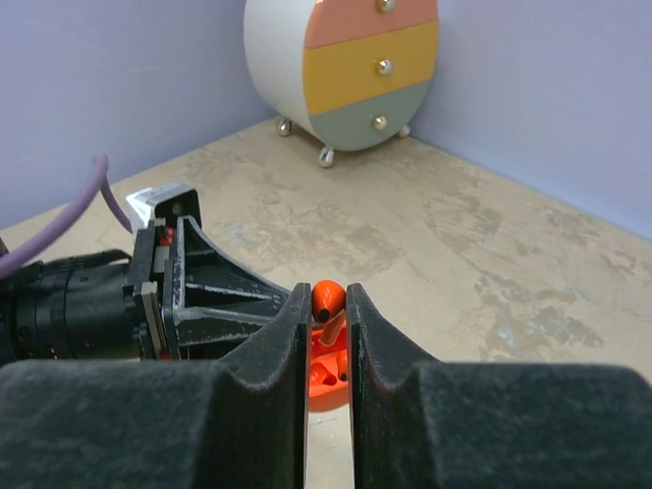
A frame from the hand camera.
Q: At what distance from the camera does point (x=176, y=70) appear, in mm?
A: 603
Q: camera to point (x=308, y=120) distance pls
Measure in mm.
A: 524
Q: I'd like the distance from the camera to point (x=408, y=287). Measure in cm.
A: 42.8
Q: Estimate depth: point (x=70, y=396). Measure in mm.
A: 32
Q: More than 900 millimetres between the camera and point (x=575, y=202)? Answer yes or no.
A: No
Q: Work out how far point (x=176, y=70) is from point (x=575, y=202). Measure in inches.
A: 23.8
